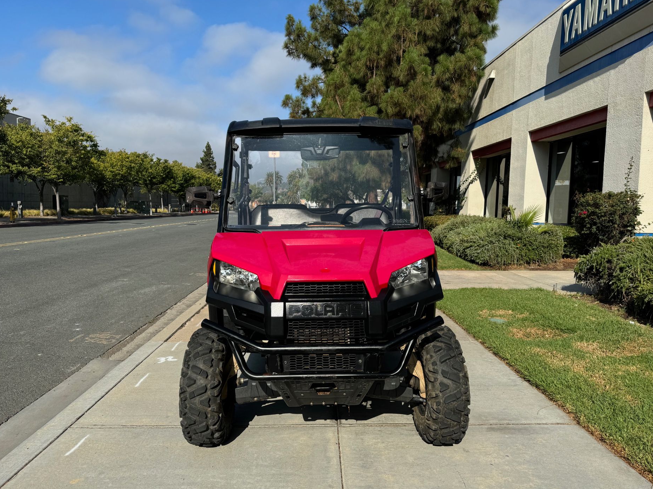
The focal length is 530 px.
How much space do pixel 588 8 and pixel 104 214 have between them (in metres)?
52.7

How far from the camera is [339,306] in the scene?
309cm

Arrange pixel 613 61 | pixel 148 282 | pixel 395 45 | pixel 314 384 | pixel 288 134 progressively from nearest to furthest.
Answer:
1. pixel 314 384
2. pixel 288 134
3. pixel 148 282
4. pixel 613 61
5. pixel 395 45

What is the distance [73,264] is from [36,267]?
80 cm

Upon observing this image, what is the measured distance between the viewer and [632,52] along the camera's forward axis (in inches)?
457

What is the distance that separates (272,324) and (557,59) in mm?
14763

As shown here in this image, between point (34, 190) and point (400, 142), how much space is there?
55.7 meters

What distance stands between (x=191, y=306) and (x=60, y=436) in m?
4.52

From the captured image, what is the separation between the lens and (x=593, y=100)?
1311 cm

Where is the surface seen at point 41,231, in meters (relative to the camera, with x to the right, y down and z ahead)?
(-13.30, -0.59, 24.64)

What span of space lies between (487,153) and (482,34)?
451 centimetres

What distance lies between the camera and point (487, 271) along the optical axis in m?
11.5

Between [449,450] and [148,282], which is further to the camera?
[148,282]

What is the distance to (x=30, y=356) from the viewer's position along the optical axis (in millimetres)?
5563

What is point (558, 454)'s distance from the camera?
3391 mm

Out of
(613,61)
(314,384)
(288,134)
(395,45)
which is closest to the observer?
(314,384)

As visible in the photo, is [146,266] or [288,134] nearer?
[288,134]

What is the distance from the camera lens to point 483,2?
58.7 feet

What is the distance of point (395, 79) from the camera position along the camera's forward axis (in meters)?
18.1

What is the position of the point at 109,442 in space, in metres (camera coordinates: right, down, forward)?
(-1.46, 1.34, 3.57)

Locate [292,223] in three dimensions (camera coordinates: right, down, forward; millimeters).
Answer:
(-264, -161, 4096)

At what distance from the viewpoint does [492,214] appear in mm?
21639
